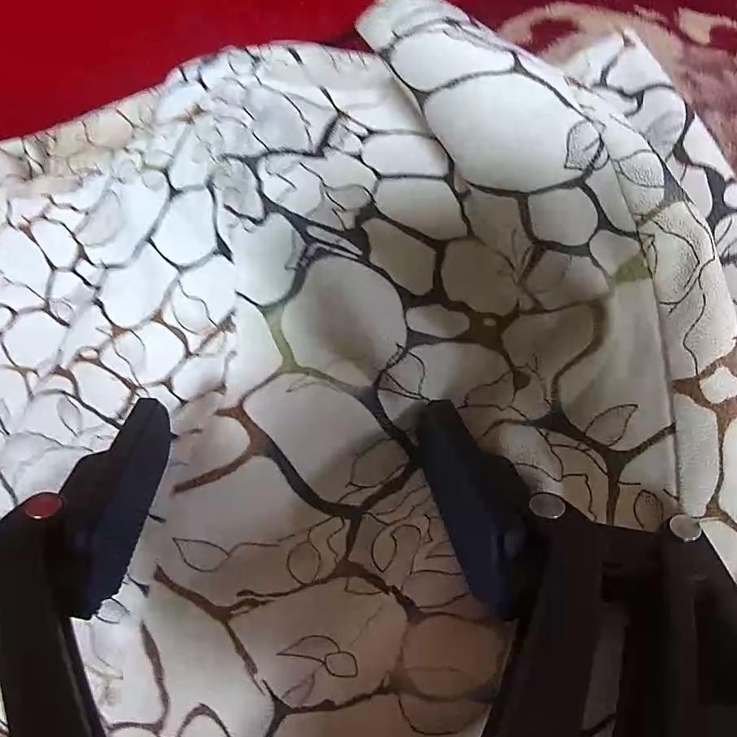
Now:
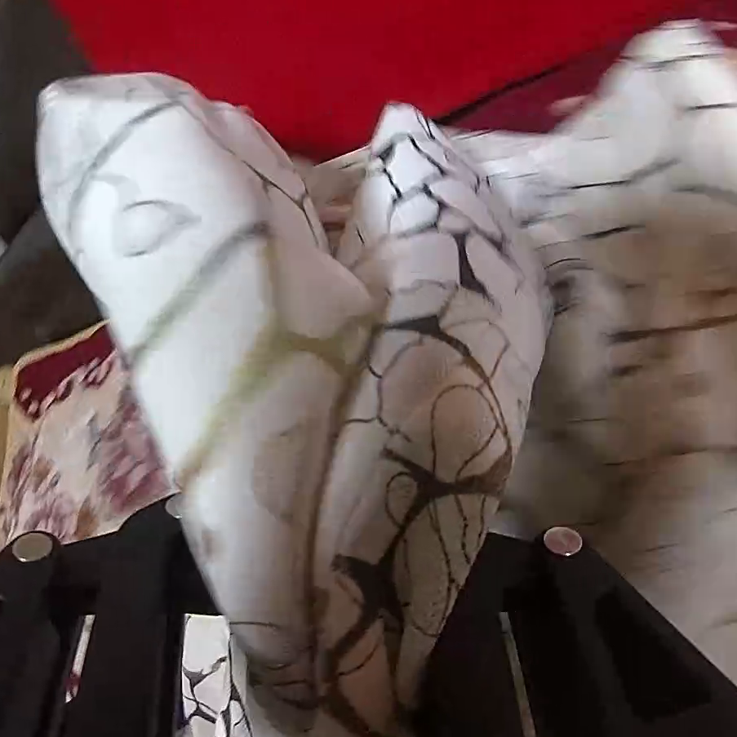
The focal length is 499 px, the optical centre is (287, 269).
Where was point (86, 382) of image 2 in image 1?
out of view
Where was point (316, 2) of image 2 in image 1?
out of view
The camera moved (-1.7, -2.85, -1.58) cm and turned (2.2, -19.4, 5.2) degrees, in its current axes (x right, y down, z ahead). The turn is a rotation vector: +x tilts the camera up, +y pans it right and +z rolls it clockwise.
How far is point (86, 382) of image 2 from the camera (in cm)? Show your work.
Match in image 1: out of view, so can't triangulate
Estimated depth ≈ 52.5 cm
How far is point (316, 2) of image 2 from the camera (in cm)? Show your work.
Match in image 1: out of view, so can't triangulate
Estimated depth ≈ 31.5 cm
